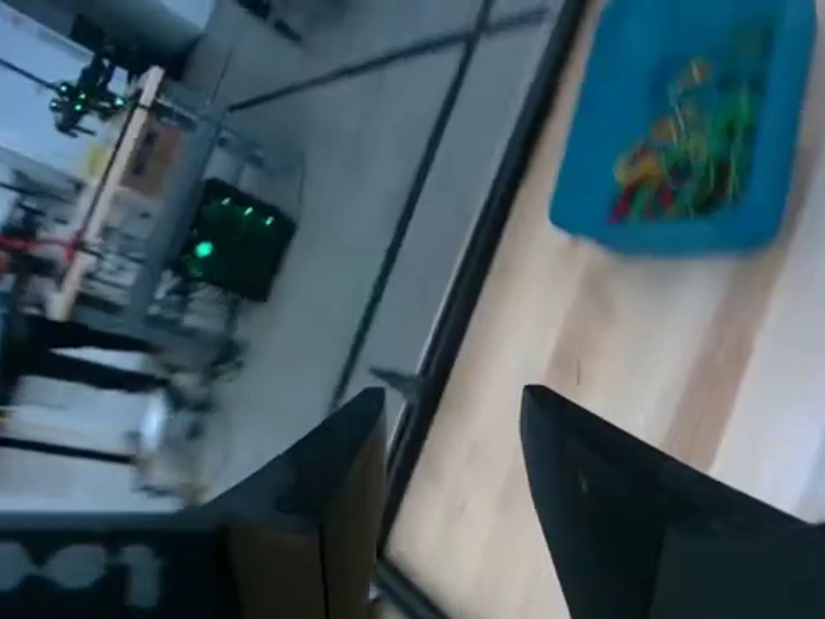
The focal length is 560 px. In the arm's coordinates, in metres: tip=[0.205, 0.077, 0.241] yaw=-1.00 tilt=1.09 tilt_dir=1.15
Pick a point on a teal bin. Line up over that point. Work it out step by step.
Teal bin: pixel (653, 33)
Spot straight below the gripper: (819, 527)
Offset right in the picture ≈ 0.007 m, ignoring height (the point only appears left of the landing spot because of the viewpoint)
Offset up in the picture ≈ 0.327 m
Picture right, in the arm's axes = (cos(yaw), sin(yaw)) = (cos(-1.00), sin(-1.00)) = (0.540, -0.841)
Picture up, in the arm's axes = (-sin(yaw), cos(yaw)) = (0.841, 0.540)
Move = offset right × picture right + offset up × picture up = 0.007 × (0.540, -0.841) + 0.327 × (0.841, 0.540) = (0.279, 0.171) m
Goal = tip + move = (0.205, 0.077) + (0.279, 0.171) = (0.484, 0.248) m
Length of the move = √(0.279² + 0.171²) = 0.327 m
Lined up to begin with (within 0.02 m)? 0.327 ≥ 0.02, so no
